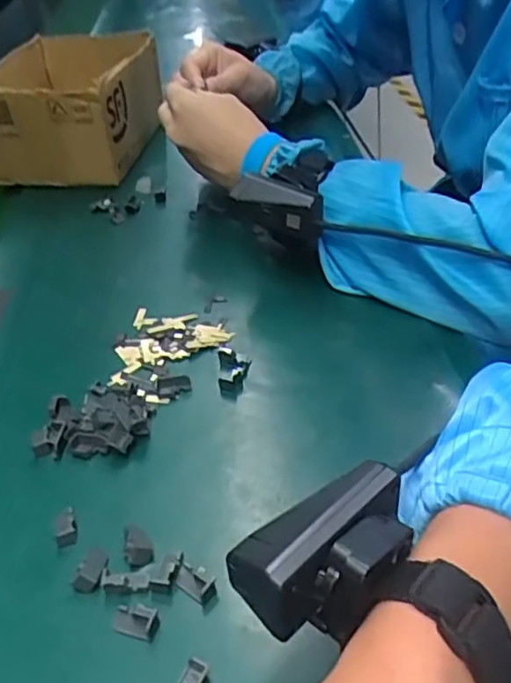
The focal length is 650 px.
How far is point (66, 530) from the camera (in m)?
0.33
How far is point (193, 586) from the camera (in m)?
0.30
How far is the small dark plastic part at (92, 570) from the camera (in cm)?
31.4
